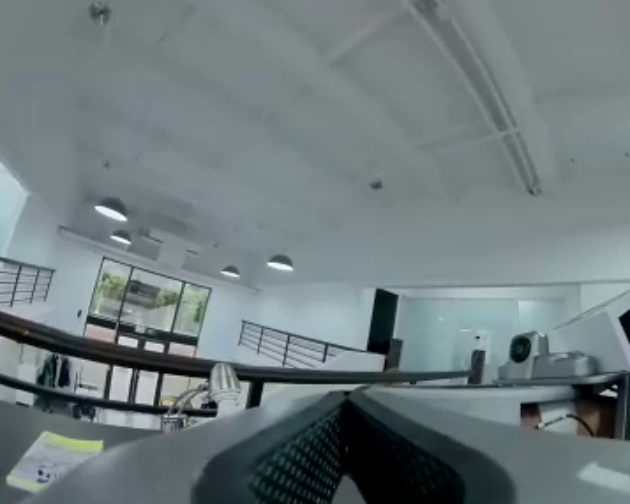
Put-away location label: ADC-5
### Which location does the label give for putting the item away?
ADC-5

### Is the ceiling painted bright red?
No, it's whitish grey.

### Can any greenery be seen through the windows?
Yes, there are green leaves visible outside the glass.

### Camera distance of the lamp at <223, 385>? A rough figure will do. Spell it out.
forty-two centimetres

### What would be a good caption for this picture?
Wide-angle view of a bright, high-ceilinged interior

